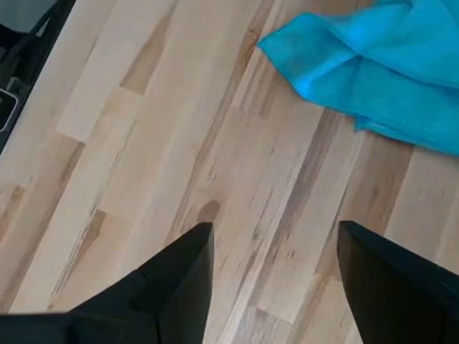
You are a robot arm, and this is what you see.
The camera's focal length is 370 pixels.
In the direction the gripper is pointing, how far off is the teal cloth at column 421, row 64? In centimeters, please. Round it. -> Roughly 24 centimeters.
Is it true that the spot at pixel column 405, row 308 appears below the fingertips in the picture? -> Yes.
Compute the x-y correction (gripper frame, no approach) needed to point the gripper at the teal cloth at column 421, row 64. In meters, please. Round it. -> The gripper should go 0.14 meters right and 0.03 meters up.
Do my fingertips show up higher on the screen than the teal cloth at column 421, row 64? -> No.
